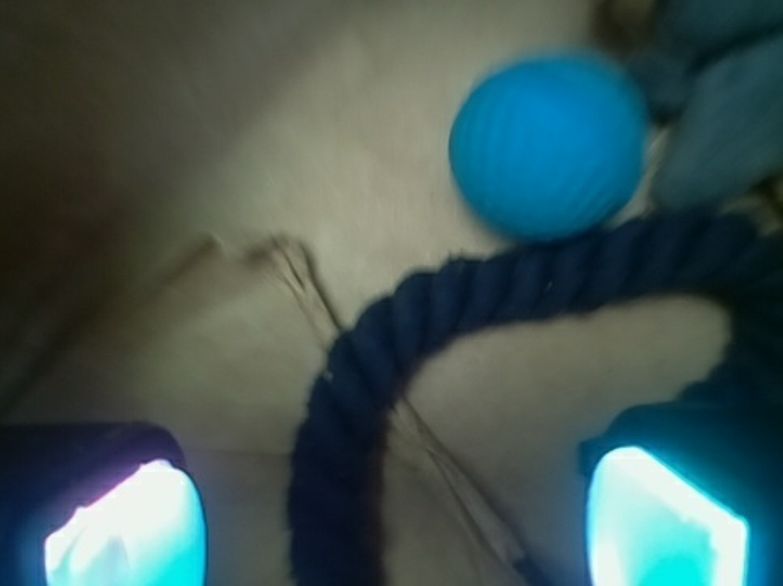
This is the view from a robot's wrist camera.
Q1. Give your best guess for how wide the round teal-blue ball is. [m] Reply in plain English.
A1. Roughly 0.040 meters.

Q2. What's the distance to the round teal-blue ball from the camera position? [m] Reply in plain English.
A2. The depth is 0.103 meters.

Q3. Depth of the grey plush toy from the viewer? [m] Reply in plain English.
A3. Around 0.098 meters.

